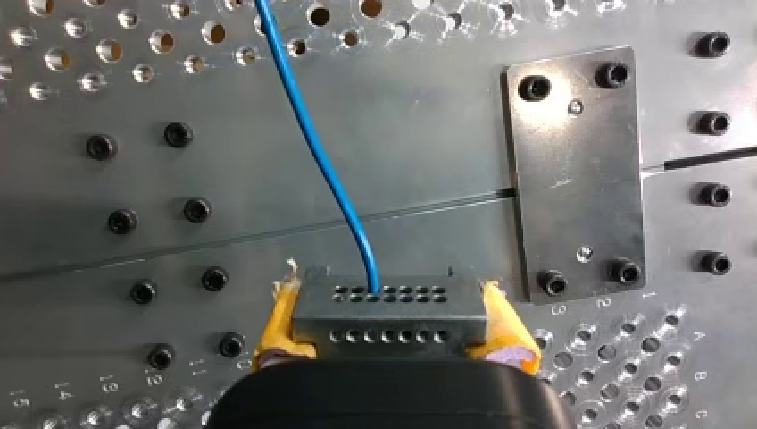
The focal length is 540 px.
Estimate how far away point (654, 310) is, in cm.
23.9
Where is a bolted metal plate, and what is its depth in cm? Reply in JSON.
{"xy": [577, 170], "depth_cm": 21.9}
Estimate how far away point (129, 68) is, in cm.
20.6
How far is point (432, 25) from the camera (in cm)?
20.7
